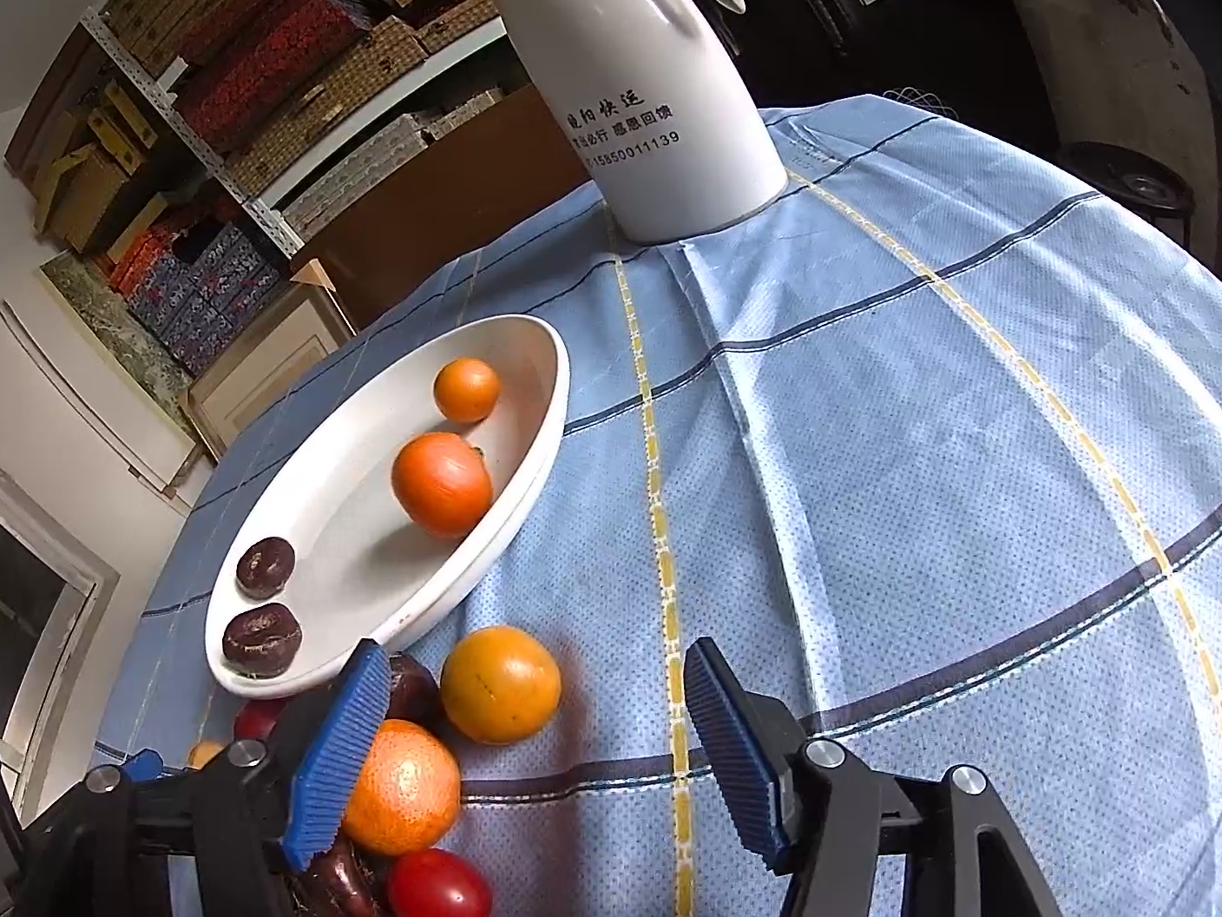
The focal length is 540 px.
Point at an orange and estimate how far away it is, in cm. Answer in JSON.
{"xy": [500, 683], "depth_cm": 14.9}
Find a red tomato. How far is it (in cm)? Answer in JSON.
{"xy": [441, 890], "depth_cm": 11.7}
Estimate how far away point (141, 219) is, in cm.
107.8
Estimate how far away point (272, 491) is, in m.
0.351
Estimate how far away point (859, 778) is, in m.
0.064
